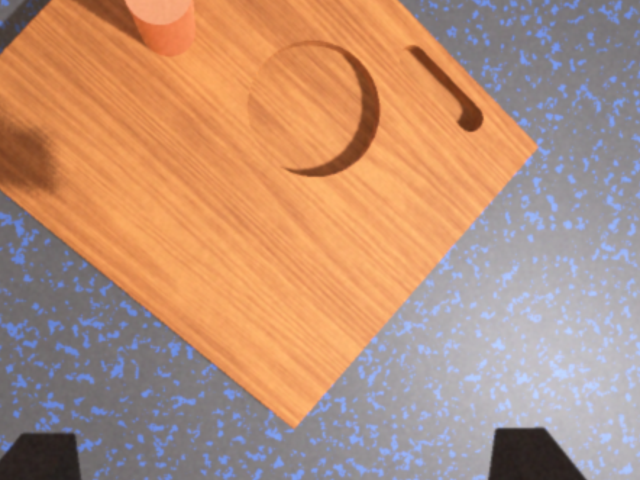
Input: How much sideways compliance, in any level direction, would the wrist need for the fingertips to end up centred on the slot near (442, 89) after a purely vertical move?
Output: around 11.2 centimeters
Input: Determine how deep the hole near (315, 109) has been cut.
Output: around 0.7 centimeters
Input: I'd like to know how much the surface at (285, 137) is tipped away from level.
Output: around 0 degrees
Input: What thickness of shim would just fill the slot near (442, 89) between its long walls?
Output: around 1.0 centimeters
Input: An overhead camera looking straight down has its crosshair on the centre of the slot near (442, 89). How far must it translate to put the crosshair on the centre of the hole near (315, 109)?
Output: around 4.9 centimeters
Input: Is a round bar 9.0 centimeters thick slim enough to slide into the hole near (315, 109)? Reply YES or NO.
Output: NO
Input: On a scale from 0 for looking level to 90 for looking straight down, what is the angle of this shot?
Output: around 79 degrees
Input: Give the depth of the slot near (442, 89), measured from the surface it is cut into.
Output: around 0.8 centimeters
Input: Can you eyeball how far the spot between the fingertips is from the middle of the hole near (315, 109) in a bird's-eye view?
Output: around 7.9 centimeters
